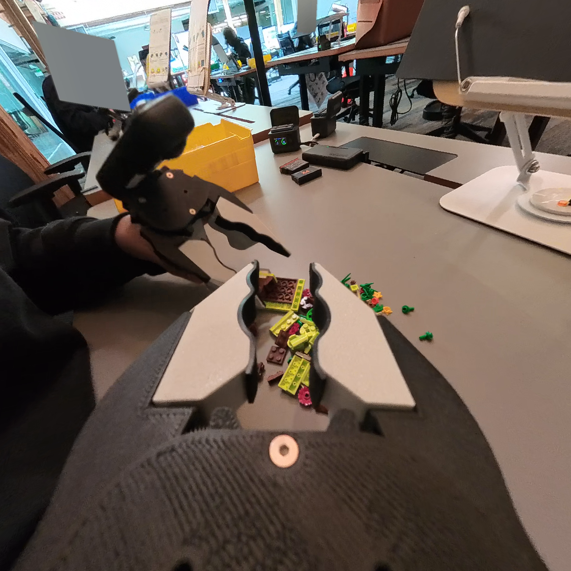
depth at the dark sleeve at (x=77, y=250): 285 millimetres
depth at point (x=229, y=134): 597 millimetres
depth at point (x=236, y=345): 79 millimetres
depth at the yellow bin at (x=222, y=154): 465 millimetres
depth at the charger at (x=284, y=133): 605 millimetres
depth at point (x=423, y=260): 285 millimetres
